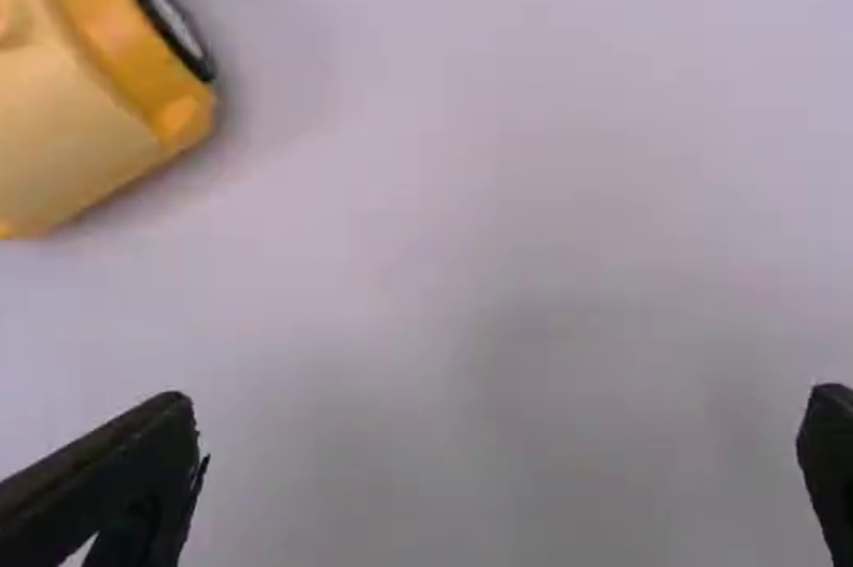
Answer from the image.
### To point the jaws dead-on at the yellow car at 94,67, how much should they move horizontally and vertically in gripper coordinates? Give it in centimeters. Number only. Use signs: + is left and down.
+7.4, -4.3

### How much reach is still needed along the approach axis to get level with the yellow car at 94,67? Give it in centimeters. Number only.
4.2

